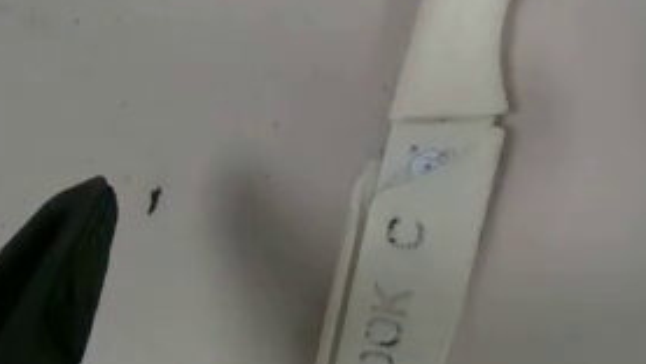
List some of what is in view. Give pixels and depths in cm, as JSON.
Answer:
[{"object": "knife", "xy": [395, 339], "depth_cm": 15.1}]

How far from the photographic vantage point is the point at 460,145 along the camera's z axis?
0.488 ft

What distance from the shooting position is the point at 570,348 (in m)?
0.156

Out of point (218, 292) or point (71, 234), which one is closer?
point (71, 234)

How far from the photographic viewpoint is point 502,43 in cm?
15.4

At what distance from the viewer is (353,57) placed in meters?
0.156

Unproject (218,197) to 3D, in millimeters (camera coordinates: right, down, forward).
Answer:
(-22, 3, 159)

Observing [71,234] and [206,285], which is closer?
[71,234]

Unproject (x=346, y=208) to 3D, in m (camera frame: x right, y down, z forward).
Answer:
(0.005, 0.006, 0.158)

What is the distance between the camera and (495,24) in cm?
14.7

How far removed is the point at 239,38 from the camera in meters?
0.157

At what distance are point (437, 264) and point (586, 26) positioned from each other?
0.057 m

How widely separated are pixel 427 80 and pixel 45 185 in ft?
0.267

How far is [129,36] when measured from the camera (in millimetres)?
158

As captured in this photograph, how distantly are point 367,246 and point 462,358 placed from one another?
0.032 metres

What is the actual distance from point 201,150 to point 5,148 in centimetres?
4.1

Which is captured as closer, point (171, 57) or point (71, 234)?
point (71, 234)

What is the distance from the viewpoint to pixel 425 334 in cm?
15.1
